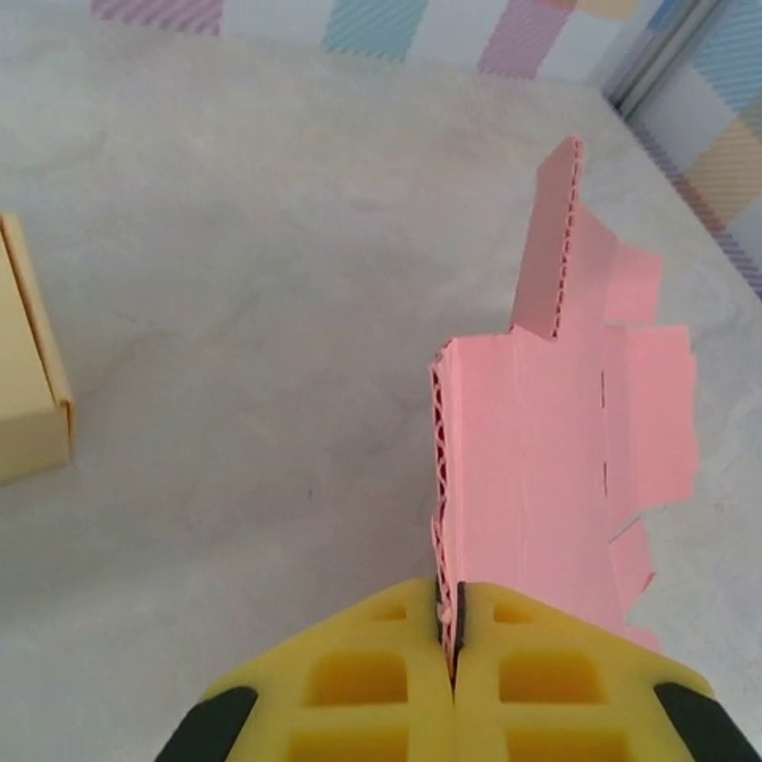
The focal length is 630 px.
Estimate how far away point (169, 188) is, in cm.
37.5
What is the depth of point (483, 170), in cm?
54.1
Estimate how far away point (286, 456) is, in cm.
31.6
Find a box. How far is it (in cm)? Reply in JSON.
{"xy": [10, 400], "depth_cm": 23.2}
